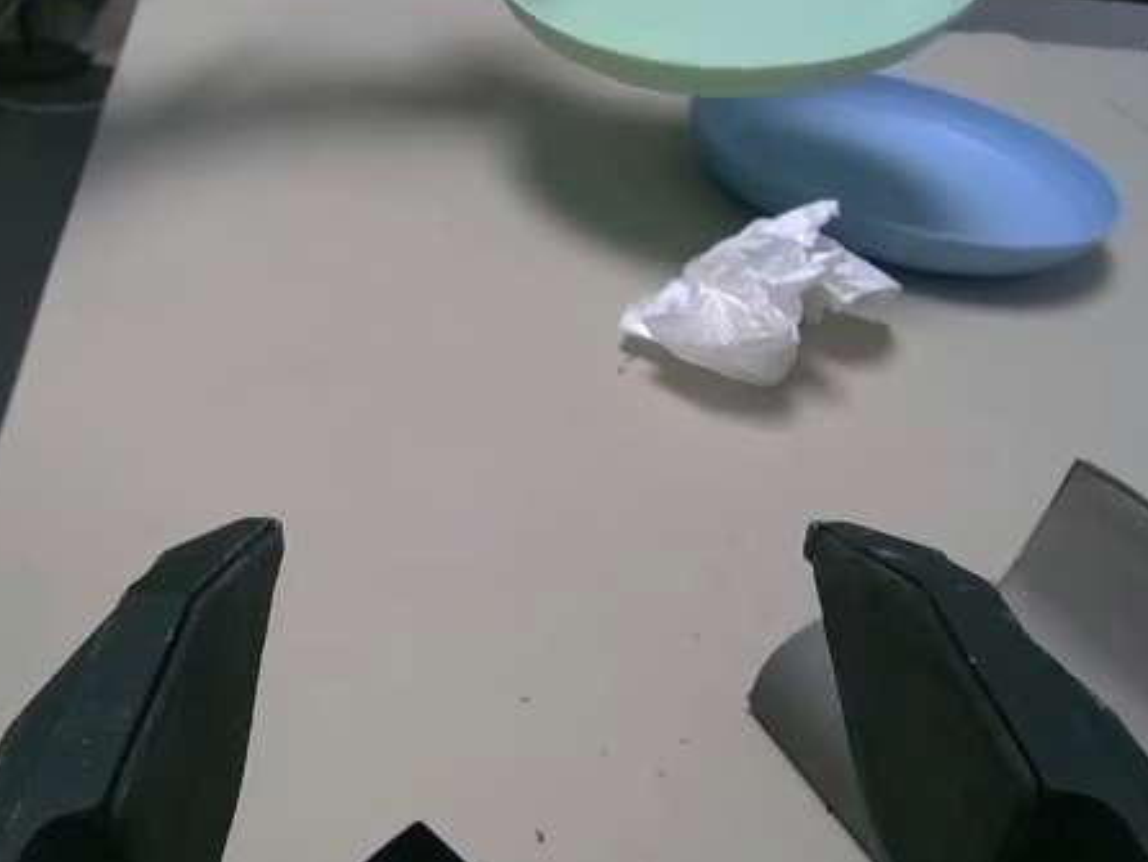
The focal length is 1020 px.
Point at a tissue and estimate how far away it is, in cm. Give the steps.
Location: (729, 315)
Opposite edges: (720, 242), (792, 358)
Size in the image = sqrt((792 - 720)^2 + (358 - 242)^2) = 137 px
True size: about 4.5 cm
Depth = focal length * true size / size in the image = 1020 * 4.5 / 137 = 33.5 cm
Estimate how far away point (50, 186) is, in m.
1.899
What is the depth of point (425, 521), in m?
0.261
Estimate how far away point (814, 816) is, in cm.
21.0
